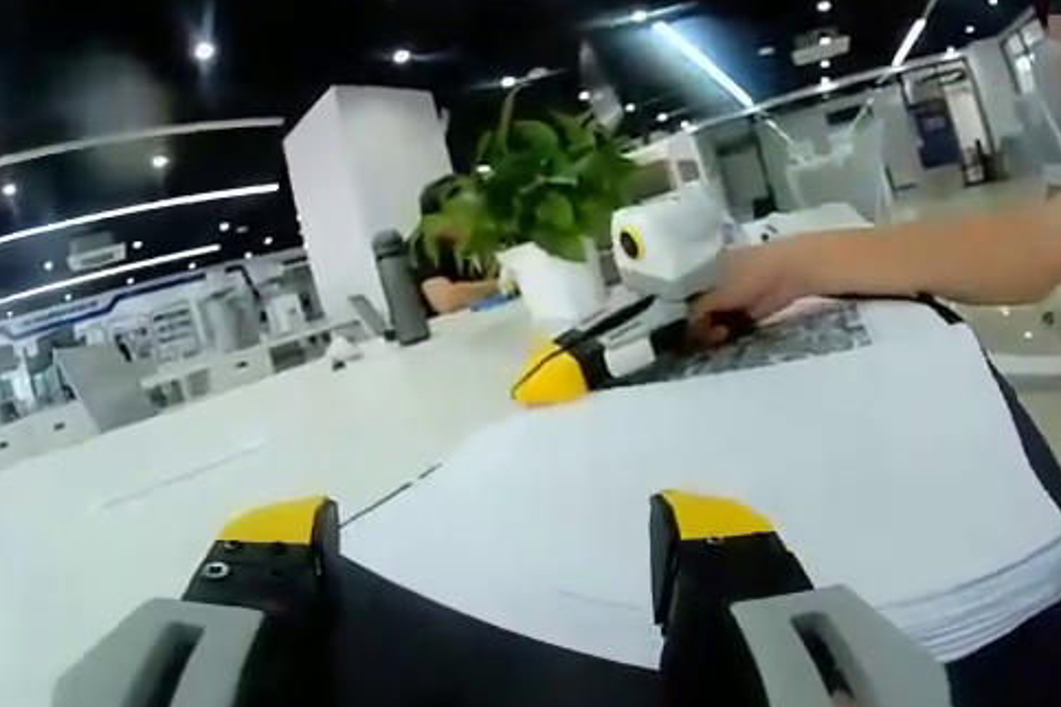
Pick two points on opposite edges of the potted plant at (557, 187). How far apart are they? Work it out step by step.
Physical span: about 28.3 cm
Endpoints: (508, 269), (596, 122)
Span in pixels = sqrt((596 - 508)^2 + (269 - 122)^2) = 171 px
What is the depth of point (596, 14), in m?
3.767
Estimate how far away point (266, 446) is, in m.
0.410
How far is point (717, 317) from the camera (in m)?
0.337
